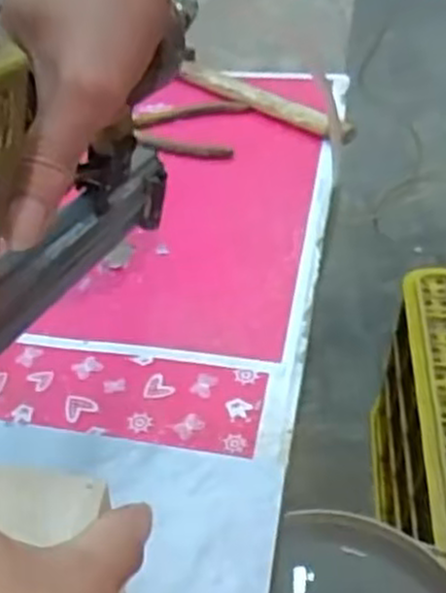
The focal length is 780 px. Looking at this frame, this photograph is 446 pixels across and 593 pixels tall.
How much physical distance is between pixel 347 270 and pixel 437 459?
0.731 meters

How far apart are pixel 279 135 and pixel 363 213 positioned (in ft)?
3.482

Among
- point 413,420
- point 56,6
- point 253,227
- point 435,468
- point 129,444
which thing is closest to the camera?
point 56,6

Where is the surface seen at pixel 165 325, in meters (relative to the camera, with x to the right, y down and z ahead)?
(-0.041, 0.021, 0.548)

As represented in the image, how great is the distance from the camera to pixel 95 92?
250 millimetres

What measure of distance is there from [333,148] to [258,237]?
0.138m

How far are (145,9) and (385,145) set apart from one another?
1.656 meters

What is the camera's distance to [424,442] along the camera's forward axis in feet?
3.146

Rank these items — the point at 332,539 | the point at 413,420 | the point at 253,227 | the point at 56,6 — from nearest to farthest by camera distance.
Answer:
the point at 56,6 < the point at 253,227 < the point at 332,539 < the point at 413,420

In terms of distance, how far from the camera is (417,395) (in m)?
1.021

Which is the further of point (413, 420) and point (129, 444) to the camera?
point (413, 420)

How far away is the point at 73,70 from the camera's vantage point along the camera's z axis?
246mm

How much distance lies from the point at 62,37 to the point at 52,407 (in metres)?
0.303

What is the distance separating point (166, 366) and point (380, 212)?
132.5cm

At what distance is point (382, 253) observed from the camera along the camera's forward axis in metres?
1.688

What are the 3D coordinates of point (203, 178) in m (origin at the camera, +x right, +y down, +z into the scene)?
(-0.019, -0.104, 0.695)

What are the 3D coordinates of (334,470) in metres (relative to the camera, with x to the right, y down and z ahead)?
(0.175, 0.279, 1.267)

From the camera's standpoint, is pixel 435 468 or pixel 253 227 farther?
pixel 435 468

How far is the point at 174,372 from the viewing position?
0.516 m

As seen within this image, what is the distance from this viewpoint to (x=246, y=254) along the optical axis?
0.618 m

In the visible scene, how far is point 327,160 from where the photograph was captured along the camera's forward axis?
0.703m

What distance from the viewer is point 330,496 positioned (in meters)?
1.230

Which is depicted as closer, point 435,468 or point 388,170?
point 435,468
